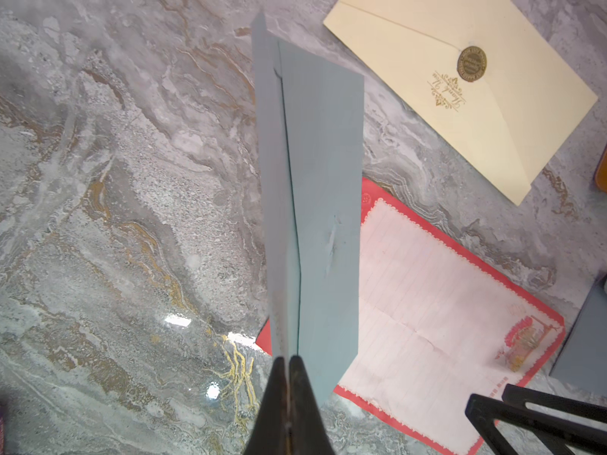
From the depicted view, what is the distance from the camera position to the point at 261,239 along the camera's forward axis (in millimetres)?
218

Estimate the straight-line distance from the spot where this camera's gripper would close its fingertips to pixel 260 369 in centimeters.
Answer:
16.1

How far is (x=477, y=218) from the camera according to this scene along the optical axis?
23.8 centimetres

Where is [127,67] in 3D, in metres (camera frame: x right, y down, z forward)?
(-0.136, -0.116, 0.187)

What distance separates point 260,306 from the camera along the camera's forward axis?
0.741 feet

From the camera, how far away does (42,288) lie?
0.664 ft

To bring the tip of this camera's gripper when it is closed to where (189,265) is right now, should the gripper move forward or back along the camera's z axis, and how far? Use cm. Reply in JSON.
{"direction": "forward", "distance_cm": 11.8}

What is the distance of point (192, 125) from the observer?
0.652ft

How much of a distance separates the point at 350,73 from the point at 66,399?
0.361 meters

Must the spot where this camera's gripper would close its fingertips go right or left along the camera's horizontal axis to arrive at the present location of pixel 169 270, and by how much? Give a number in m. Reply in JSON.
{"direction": "left", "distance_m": 0.109}

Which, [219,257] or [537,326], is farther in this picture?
[537,326]

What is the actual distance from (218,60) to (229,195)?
3.88 inches

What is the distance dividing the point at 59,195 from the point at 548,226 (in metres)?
0.425

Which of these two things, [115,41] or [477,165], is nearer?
[115,41]

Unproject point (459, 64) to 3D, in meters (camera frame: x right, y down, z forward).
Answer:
(0.126, -0.124, 0.213)

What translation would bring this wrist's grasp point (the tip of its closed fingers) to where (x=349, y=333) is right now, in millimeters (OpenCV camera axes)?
(47, 41, 141)

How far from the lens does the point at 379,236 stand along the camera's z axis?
0.230 meters

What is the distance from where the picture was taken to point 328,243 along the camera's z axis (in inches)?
8.38

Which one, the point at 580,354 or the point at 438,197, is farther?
the point at 580,354

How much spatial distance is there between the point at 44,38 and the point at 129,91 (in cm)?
6.9

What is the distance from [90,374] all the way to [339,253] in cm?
24.2

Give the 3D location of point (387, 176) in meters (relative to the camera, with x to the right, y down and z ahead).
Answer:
(0.072, -0.041, 0.223)

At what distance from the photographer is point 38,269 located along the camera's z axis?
0.200 meters

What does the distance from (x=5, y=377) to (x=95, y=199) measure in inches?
6.74

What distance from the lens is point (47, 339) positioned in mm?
209
